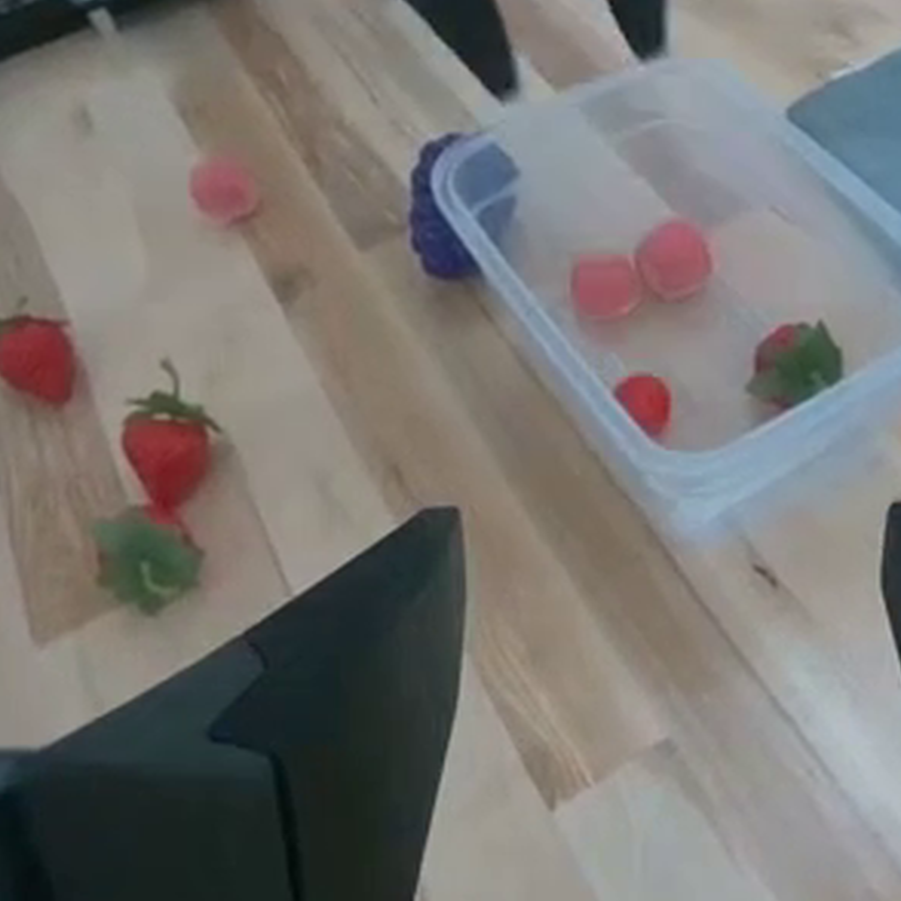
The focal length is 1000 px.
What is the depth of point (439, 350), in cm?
42.3
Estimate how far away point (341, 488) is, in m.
0.386
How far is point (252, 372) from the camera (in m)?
0.427
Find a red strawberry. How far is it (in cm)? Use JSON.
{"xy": [32, 353], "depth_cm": 41.5}
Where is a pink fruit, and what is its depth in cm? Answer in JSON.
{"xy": [678, 262], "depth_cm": 41.2}
